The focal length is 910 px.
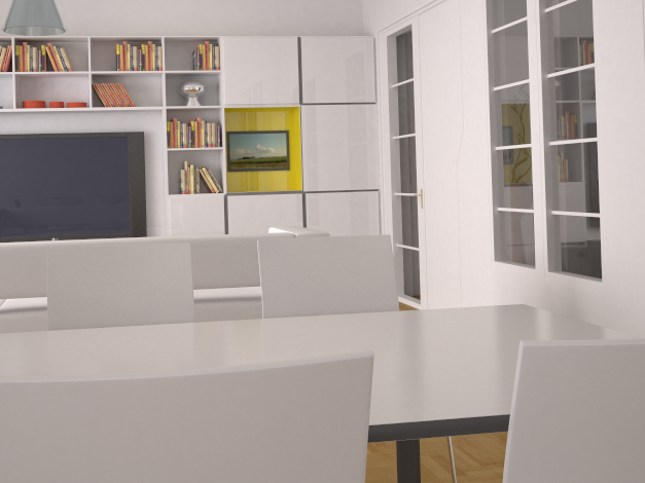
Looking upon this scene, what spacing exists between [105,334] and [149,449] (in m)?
1.51

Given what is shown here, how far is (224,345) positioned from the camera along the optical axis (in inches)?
90.1

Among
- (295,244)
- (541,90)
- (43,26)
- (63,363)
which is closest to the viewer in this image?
(63,363)

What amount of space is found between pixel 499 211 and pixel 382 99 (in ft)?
8.34

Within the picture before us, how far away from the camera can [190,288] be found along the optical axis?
3027mm

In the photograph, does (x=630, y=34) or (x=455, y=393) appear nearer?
(x=455, y=393)

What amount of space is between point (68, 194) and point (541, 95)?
461 centimetres

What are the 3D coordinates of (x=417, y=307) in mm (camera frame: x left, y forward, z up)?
(-796, 7862, -555)

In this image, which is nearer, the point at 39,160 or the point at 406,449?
the point at 406,449

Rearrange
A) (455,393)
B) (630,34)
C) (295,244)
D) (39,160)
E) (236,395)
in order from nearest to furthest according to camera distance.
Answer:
(236,395) → (455,393) → (295,244) → (630,34) → (39,160)

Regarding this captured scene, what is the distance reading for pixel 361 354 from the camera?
1.09 meters

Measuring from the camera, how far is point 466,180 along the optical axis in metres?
6.69

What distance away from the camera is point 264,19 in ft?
28.8

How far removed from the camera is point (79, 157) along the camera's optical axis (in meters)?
8.28

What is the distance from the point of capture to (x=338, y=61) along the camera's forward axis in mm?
8571

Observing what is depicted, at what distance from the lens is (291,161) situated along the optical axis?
348 inches

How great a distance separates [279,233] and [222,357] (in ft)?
8.42

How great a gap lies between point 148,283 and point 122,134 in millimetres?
5599

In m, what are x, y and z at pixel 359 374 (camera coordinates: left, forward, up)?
(-0.04, 1.09, -0.16)

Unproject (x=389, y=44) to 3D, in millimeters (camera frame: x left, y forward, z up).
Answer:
(-614, 8292, 1803)

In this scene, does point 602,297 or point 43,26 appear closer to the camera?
point 602,297

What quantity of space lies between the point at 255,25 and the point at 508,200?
3.72 metres

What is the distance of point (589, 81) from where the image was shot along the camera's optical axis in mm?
5043
